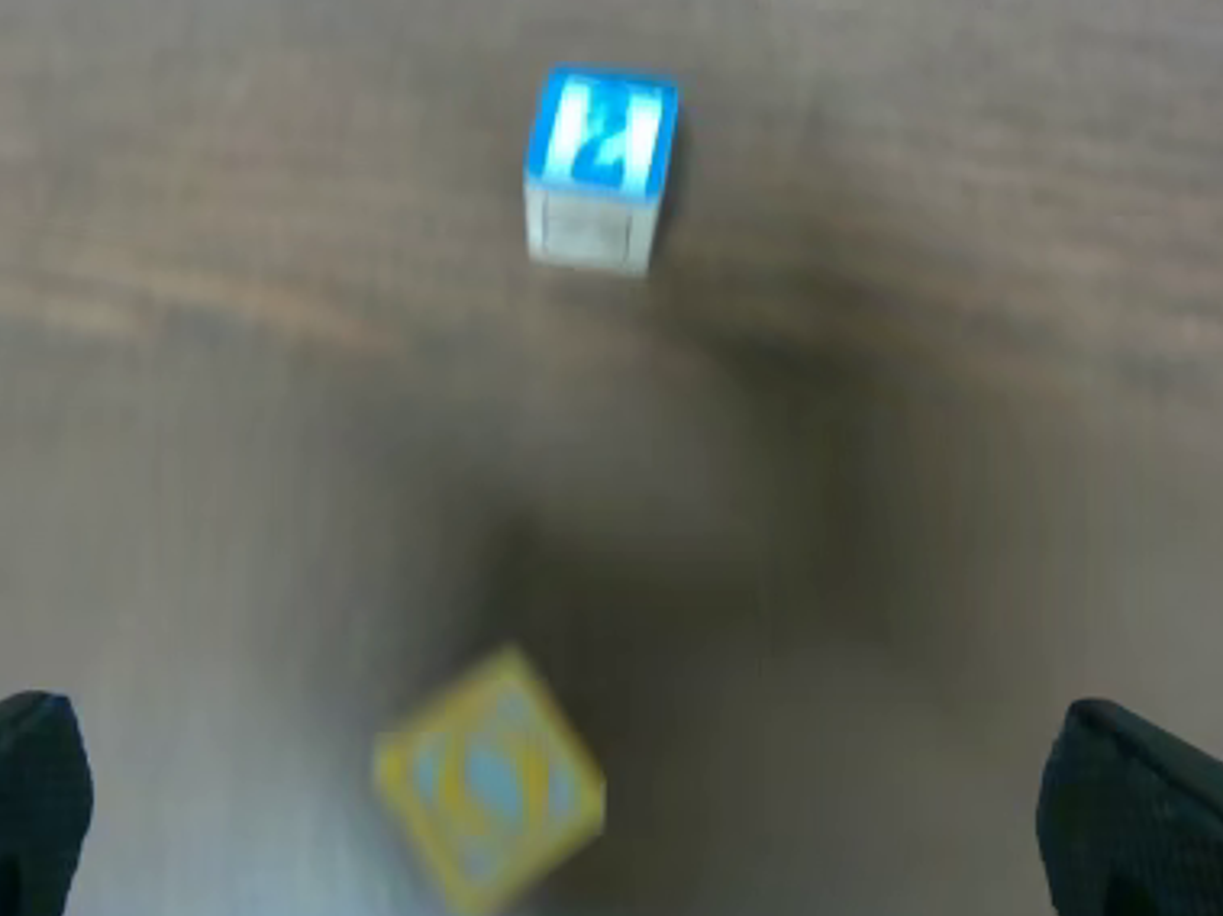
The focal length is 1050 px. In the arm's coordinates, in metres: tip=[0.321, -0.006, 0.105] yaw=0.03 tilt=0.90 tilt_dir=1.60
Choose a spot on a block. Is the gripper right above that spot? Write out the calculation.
Block: pixel (608, 111)
Going straight down, the gripper lands at: (546, 814)
Gap right in the image: about 0.012 m
Gap up in the image: about 0.141 m
Image right, in the arm's axes = (cos(yaw), sin(yaw)) = (cos(0.03), sin(0.03)) = (1.000, 0.030)
Image up, in the arm's axes = (-sin(yaw), cos(yaw)) = (-0.030, 1.000)
Move = gap right * image right + gap up * image up = 0.012 * (1.000, 0.030) + 0.141 * (-0.030, 1.000) = (0.008, 0.141) m
Goal = tip + move = (0.321, -0.006) + (0.008, 0.141) = (0.329, 0.135) m
Distance to move = sqrt(0.008^2 + 0.141^2) = 0.141 m
Lined up (within 0.02 m)? 0.141 >= 0.02, so no
